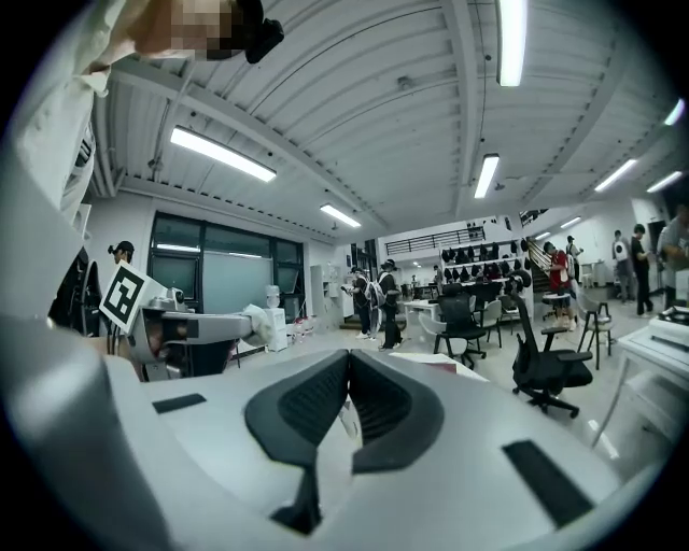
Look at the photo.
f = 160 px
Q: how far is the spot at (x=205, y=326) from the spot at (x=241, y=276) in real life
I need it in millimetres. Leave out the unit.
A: 3647
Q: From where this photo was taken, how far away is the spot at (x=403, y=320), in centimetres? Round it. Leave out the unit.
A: 414
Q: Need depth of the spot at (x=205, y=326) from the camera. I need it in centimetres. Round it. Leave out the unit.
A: 13
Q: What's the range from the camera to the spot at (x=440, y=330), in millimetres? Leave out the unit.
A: 1809
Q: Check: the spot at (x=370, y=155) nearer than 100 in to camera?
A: Yes.
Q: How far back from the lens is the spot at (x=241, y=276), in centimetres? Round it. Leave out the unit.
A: 307
